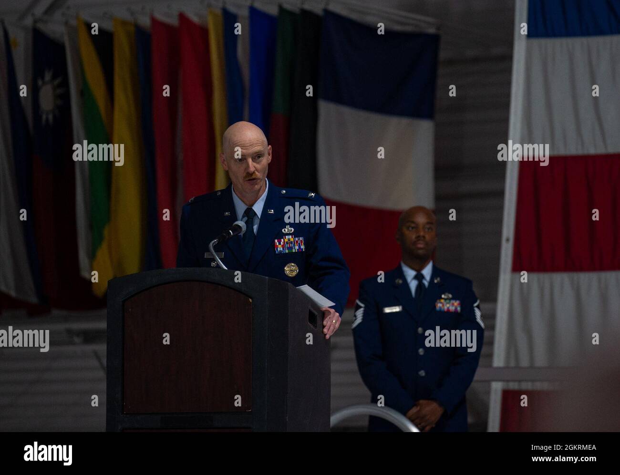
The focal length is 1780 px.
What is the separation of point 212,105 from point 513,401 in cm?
297

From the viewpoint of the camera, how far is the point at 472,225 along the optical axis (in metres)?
11.5

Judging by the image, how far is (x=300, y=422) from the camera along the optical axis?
3.91 meters

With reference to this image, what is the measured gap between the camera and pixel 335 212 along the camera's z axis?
1044 cm

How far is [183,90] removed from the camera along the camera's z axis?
1076cm

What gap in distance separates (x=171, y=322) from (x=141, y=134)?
24.4 feet

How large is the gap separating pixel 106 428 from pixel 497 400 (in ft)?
17.8

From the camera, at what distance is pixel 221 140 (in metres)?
10.6

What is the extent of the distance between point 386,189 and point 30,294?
230 cm

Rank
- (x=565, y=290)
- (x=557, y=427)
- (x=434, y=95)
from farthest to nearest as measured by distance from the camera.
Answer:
(x=434, y=95) → (x=565, y=290) → (x=557, y=427)

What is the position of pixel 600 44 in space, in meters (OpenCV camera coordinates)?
(1.53, -1.02, 9.37)

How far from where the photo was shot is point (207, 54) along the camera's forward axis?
1100 cm

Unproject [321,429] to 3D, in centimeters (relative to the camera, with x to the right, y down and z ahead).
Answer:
(3, 48, 445)

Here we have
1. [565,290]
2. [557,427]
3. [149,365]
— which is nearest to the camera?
[149,365]

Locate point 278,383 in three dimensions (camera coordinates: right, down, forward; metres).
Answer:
(-0.06, 0.30, 3.67)

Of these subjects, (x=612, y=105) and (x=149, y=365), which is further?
(x=612, y=105)

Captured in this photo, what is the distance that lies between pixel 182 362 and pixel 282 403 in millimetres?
232

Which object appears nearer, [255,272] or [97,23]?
[255,272]

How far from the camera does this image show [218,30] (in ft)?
35.9

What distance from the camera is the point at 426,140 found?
10672mm

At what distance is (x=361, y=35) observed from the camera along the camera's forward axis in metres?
10.7

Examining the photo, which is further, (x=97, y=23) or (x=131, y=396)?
(x=97, y=23)

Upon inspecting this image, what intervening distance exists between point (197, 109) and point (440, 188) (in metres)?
1.84
